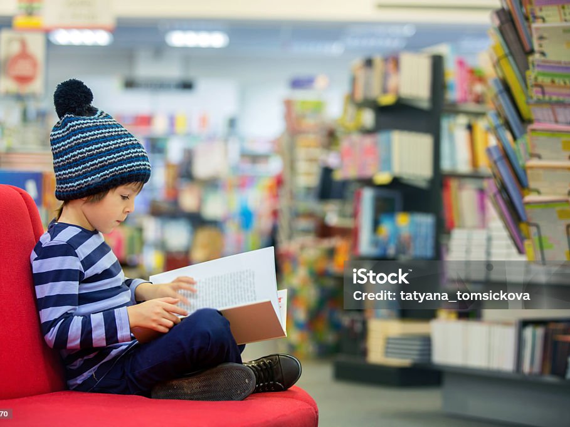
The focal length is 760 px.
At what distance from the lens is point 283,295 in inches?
67.4

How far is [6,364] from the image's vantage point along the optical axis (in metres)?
1.55

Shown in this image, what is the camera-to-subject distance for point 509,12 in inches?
104

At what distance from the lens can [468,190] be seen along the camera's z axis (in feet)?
16.1

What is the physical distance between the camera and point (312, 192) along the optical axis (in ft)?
20.7

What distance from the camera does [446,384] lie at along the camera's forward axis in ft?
11.6

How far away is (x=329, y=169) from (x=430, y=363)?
258 cm

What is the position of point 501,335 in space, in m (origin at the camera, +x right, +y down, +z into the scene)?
(0.93, 0.53, 3.27)

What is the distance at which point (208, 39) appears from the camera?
10.2m

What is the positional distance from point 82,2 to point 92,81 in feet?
16.8

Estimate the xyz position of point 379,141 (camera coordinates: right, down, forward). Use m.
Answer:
(0.58, -0.44, 4.65)

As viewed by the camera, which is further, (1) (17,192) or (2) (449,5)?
(2) (449,5)

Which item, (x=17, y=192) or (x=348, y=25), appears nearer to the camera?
(x=17, y=192)

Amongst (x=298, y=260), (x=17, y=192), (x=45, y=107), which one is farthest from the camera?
(x=45, y=107)

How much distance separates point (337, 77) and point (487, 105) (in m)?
7.08

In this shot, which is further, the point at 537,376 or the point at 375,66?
the point at 375,66

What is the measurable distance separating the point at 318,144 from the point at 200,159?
2.32 m

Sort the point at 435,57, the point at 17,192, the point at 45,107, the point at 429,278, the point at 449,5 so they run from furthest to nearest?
the point at 45,107 → the point at 449,5 → the point at 435,57 → the point at 429,278 → the point at 17,192

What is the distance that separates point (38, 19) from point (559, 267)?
19.6 ft

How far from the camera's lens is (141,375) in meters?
1.58

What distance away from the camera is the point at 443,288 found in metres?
2.81

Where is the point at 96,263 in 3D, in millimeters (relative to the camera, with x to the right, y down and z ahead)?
(-408, 109, 1639)

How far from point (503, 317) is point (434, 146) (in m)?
1.27
